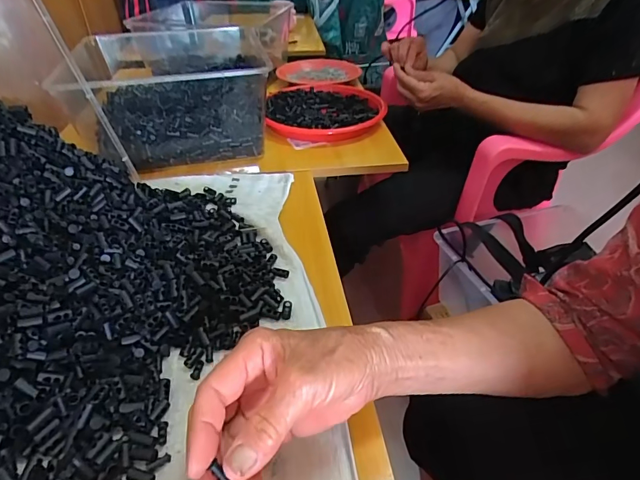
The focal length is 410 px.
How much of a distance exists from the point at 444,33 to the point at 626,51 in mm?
1909

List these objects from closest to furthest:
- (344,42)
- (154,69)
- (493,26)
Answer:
(493,26) → (154,69) → (344,42)

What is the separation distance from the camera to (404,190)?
76.4cm

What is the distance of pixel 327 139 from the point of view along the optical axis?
69.2cm

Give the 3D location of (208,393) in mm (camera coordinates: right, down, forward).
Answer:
(-65, 90, 242)

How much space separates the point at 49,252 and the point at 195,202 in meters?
0.192

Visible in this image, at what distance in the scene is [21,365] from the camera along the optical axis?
0.315m

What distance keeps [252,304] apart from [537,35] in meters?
0.742

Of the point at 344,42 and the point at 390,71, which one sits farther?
the point at 344,42

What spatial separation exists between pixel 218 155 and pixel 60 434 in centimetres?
42.9

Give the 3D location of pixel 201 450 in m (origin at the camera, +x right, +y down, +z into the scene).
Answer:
(-0.064, 0.114, 0.223)

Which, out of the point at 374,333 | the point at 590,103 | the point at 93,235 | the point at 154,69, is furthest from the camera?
the point at 154,69

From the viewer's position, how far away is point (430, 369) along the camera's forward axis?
30.4 cm

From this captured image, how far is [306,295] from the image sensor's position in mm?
422

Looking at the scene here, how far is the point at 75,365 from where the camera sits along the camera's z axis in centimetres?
33.9

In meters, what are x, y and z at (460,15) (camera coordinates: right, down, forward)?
(0.797, -1.271, 2.312)

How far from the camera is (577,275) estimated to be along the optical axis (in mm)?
376

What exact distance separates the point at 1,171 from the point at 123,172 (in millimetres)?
116

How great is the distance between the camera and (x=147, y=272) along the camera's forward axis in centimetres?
39.0

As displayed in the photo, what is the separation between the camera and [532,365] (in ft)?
1.096

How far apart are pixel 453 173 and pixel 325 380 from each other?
0.608 metres

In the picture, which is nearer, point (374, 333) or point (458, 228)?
point (374, 333)

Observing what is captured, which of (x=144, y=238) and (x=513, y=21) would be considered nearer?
(x=144, y=238)
